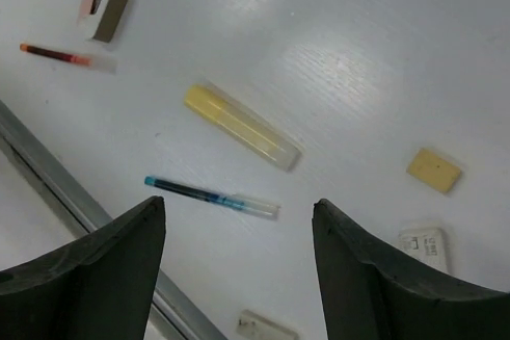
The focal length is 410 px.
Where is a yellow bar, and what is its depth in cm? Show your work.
Pixel: (240, 125)
Edge pixels: (189, 89), (298, 161)
Size in pixels = √((298 − 189)² + (161 − 89)²) = 131 px
Physical size ≈ 11.9 cm
Distance from the camera = focal length × physical size / size in pixels = 410 × 11.9 / 131 = 37.2 cm
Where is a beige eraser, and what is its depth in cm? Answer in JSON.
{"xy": [433, 170], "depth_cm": 30.1}
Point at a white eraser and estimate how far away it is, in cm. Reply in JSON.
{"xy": [426, 243], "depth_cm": 30.5}
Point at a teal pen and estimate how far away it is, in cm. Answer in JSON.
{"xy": [211, 197], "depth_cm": 38.3}
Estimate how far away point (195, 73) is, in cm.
39.2
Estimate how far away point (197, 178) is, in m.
0.395
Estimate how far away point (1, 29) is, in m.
0.500
